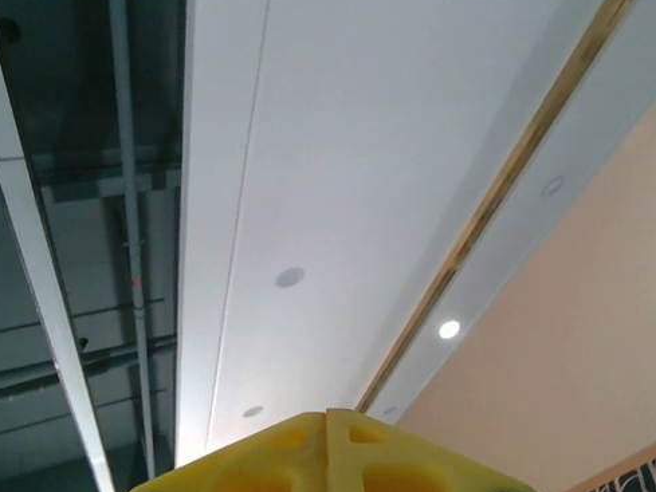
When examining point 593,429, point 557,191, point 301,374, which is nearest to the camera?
point 593,429

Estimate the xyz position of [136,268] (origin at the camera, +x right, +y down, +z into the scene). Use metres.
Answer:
(-0.805, 0.096, 2.196)

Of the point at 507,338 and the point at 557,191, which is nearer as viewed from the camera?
the point at 507,338

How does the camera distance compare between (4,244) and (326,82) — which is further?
(4,244)

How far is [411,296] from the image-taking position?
317.6 centimetres

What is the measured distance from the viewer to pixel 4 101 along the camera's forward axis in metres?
1.278

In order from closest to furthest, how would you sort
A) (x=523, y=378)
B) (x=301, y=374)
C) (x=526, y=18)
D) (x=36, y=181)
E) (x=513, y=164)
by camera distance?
(x=523, y=378)
(x=36, y=181)
(x=526, y=18)
(x=513, y=164)
(x=301, y=374)

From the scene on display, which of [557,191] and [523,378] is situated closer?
[523,378]

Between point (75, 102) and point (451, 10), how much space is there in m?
1.520

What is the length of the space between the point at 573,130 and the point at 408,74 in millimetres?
959

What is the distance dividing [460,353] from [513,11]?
1.453 metres

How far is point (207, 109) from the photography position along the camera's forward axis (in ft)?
5.135

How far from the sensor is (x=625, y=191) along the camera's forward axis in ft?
1.480

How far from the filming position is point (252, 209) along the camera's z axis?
1.995 m

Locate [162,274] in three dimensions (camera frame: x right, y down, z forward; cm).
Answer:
(-107.3, 18.3, 341.1)

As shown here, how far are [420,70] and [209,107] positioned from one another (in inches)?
28.23

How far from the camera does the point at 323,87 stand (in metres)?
1.675

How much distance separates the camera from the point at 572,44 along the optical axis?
199.8cm

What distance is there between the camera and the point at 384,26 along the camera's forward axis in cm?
157.5

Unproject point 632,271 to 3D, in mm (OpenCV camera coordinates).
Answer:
(260, 22, 457)

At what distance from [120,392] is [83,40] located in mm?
3157

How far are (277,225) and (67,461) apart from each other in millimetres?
4049

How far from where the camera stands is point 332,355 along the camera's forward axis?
3.360m
